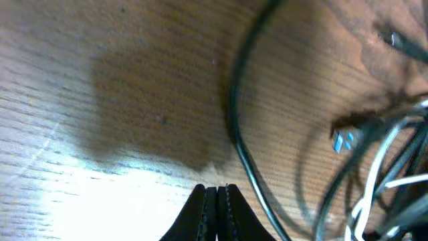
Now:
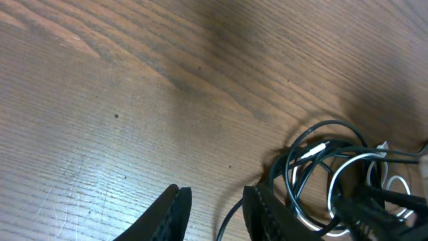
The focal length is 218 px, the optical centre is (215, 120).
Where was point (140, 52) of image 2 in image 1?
out of view
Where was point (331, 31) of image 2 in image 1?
out of view
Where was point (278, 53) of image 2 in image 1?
out of view
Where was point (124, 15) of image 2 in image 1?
out of view
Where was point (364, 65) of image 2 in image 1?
out of view
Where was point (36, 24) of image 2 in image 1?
out of view
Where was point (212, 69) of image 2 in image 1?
out of view
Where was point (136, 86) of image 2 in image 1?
out of view
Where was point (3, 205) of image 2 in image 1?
out of view
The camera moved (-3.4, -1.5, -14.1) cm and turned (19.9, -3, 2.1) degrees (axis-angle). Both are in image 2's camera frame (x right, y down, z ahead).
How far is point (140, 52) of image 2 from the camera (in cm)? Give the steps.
Same point in image 1: out of view, so can't triangulate
Estimated depth ≈ 20.9 cm
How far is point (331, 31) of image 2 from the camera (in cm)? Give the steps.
Same point in image 1: out of view, so can't triangulate
Estimated depth ≈ 26.3 cm
